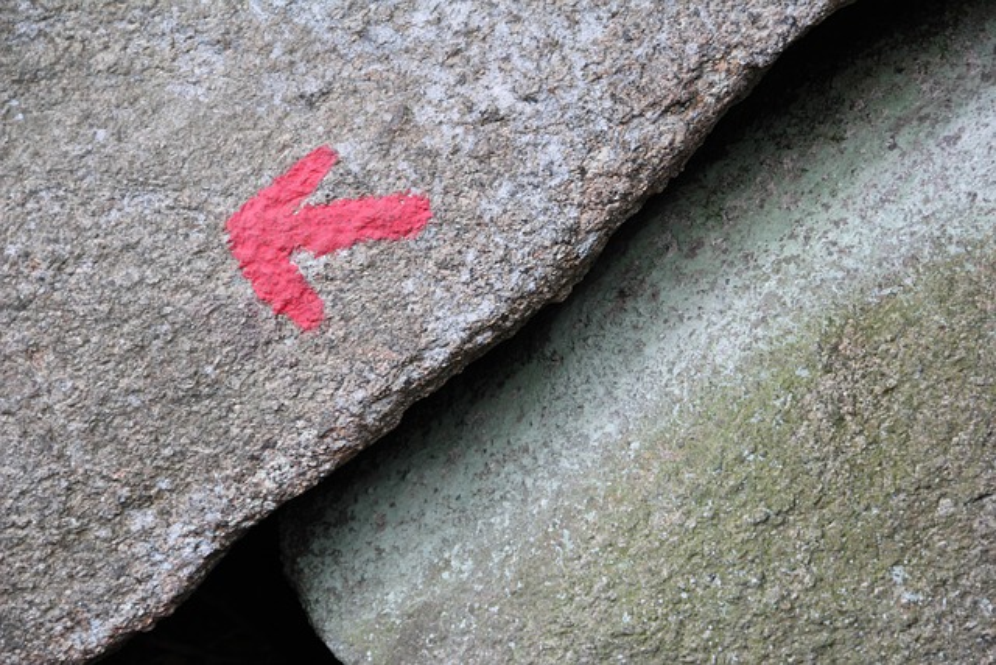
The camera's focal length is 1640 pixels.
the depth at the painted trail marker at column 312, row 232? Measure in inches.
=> around 45.8in
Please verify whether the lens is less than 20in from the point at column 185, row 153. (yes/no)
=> no
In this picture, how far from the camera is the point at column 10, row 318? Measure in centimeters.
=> around 116.4cm
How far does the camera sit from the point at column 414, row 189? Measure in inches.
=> around 45.7in
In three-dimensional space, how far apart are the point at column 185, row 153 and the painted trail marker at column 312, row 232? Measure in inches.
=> around 4.2in
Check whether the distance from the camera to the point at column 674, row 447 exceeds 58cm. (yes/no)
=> yes
